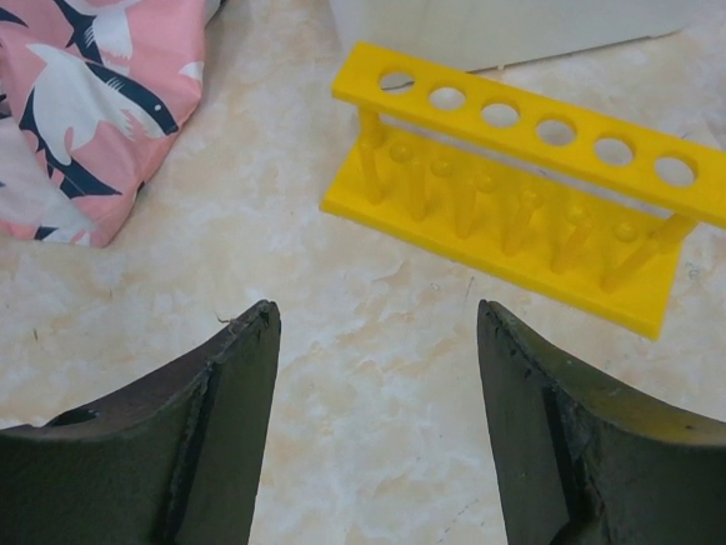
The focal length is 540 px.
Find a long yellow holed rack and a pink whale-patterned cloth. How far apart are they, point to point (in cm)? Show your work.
Long yellow holed rack: pixel (580, 248), depth: about 34.2 cm
Pink whale-patterned cloth: pixel (20, 48), depth: about 35.6 cm
Gap across the image: about 39.0 cm
Depth gap = 35.6 - 34.2 = 1.4 cm
Straight-line distance = sqrt(gap across the image^2 + depth gap^2) = sqrt(39.0^2 + 1.4^2) = 39.0 cm
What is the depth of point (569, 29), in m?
0.39
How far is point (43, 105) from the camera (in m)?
0.37
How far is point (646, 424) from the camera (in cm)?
7.0
